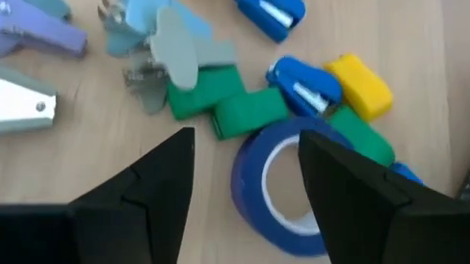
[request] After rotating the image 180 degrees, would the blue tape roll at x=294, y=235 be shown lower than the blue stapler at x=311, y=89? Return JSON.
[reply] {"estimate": "no"}
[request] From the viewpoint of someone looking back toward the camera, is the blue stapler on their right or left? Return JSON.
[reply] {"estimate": "left"}
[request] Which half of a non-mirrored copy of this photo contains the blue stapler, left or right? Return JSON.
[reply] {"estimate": "right"}
